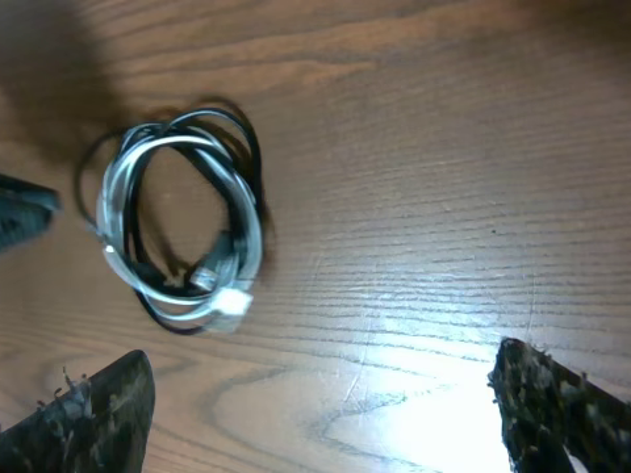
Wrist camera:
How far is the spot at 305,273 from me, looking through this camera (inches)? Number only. 10.7
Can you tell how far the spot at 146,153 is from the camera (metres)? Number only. 0.301
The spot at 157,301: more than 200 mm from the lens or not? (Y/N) Y
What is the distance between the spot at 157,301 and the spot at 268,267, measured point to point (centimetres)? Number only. 10.9
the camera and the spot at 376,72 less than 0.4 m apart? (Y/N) Y
